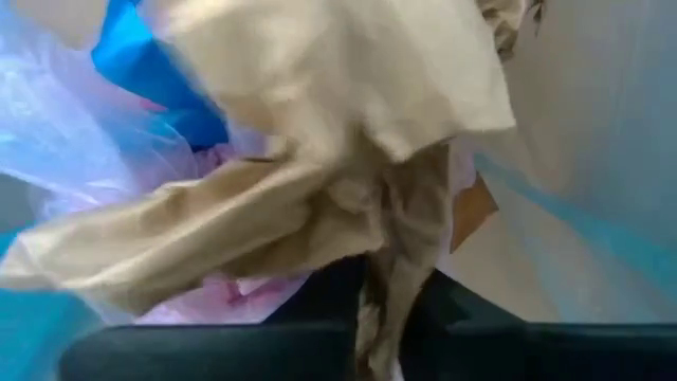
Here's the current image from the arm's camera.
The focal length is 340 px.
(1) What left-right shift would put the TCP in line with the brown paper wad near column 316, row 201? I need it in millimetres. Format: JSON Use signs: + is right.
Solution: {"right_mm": -15}
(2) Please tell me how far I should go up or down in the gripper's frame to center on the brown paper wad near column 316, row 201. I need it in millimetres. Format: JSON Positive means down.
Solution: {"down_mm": -28}
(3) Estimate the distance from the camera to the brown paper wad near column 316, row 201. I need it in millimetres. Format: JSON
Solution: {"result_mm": 76}
